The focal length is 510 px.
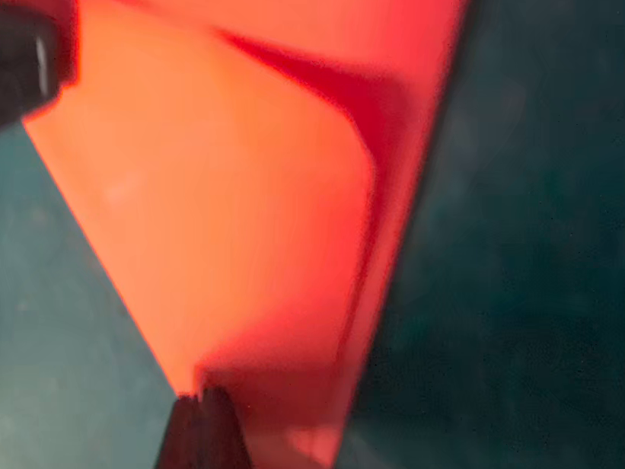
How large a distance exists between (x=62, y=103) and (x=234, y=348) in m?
0.051

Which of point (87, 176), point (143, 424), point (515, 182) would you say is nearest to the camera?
point (515, 182)

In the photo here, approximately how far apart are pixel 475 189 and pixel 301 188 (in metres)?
0.022

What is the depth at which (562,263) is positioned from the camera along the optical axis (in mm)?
69

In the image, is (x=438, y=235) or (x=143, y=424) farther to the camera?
(x=143, y=424)

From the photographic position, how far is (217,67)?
7.0cm

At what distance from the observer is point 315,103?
68 mm

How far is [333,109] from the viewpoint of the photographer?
6.8cm

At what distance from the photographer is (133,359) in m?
0.107

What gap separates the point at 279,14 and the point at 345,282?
3.7cm

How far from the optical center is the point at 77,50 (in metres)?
0.077

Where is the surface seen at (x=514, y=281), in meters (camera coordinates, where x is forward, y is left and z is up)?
(0.072, -0.023, -0.004)

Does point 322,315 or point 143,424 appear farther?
point 143,424

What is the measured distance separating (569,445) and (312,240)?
0.038 meters

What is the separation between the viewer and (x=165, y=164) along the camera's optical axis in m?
0.082

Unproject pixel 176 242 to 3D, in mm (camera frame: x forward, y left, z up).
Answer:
(88, 24, -1)

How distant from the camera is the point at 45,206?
99mm

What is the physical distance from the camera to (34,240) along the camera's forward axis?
0.105 m

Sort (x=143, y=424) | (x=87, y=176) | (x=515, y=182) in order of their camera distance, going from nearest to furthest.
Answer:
(x=515, y=182)
(x=87, y=176)
(x=143, y=424)

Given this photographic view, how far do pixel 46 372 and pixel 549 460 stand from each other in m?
0.103

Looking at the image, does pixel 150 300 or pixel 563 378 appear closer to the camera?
pixel 563 378

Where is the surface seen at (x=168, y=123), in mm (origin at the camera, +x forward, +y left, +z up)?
(78, 23, 17)
